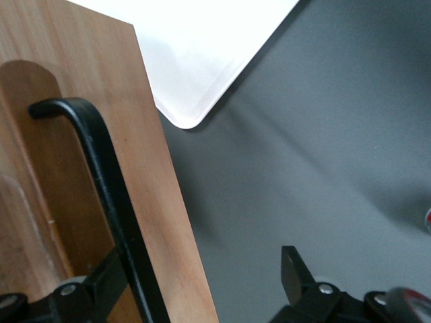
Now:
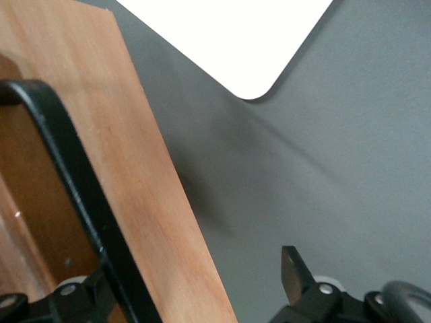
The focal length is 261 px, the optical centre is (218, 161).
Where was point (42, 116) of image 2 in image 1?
moved
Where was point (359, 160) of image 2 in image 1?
[268, 190]
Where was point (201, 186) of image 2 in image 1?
hidden
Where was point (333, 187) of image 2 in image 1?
[247, 210]
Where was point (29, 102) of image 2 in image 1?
moved
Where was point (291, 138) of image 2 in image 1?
[216, 165]
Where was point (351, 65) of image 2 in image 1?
[265, 112]
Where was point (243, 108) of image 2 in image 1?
[179, 134]
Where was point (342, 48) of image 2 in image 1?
[259, 97]
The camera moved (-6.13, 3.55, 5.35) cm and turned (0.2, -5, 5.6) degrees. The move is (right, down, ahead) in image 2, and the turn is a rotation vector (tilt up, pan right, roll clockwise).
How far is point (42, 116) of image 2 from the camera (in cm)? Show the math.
Match in image 1: it moved, so can't triangulate
Estimated depth ≈ 10.0 cm
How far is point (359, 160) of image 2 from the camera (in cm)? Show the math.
Match in image 1: (268, 190)
Lens distortion: small
Corrected for the turn = (268, 190) rotated by (-0.2, 5, -5.6) degrees = (295, 185)
Shift in x = 295 − 359 = -64 px
Pixels from centre = 295 − 218 = 77 px
Depth = (focal length × move right − pixels from centre × move ahead) ÷ shift = (261 × (-6.13) − 77 × 5.35) ÷ (-64) = (-1599.93 − 411.95) ÷ (-64) = -2011.88 ÷ (-64) = 31.4 cm
